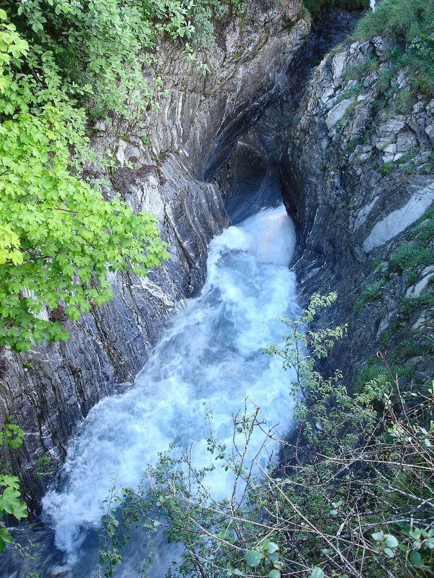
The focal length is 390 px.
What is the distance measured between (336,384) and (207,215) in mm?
6475

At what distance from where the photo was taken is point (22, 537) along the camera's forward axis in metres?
6.62

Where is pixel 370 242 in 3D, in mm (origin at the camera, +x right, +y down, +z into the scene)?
(3370, -1022, 8641)

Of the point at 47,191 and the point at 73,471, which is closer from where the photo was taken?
the point at 47,191

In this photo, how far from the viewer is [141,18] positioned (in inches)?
323

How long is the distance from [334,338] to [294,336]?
329cm

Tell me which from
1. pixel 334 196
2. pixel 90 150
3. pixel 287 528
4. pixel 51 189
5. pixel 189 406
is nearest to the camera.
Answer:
pixel 287 528

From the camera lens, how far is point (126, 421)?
799 centimetres

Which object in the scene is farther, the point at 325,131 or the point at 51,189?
the point at 325,131

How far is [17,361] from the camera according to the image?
6.66 metres

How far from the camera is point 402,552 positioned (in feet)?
8.92

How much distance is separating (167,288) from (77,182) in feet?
17.8

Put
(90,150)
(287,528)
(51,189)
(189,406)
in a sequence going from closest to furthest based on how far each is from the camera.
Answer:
1. (287,528)
2. (51,189)
3. (90,150)
4. (189,406)

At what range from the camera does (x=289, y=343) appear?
5.10 meters

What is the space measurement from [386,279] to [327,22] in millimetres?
13196

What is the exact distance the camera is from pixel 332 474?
3.96 meters

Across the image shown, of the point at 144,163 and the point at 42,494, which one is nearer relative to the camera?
the point at 42,494

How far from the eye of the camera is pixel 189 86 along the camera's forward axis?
1088 centimetres

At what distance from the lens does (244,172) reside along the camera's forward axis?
1972 cm

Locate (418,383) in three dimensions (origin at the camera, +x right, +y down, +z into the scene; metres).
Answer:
(2.75, 1.28, 5.37)

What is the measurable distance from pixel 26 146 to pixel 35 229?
3.75 ft

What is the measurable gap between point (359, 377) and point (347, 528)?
11.8ft

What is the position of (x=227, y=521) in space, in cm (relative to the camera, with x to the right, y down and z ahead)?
(12, 249, 422)
